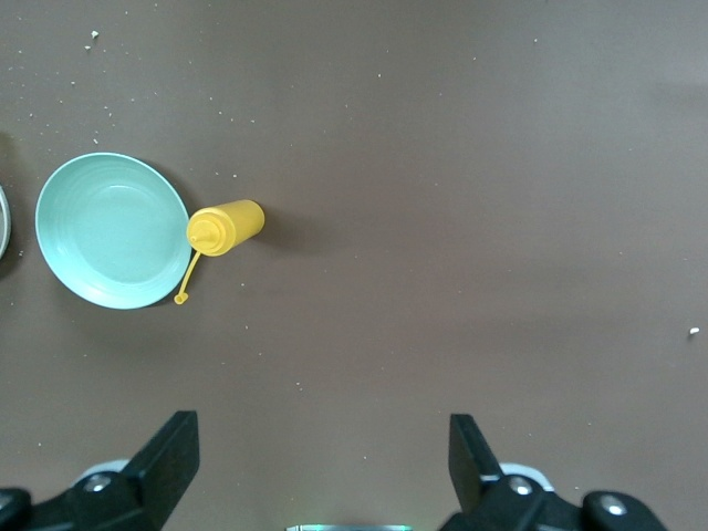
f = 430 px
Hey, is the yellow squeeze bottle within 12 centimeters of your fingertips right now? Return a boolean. False
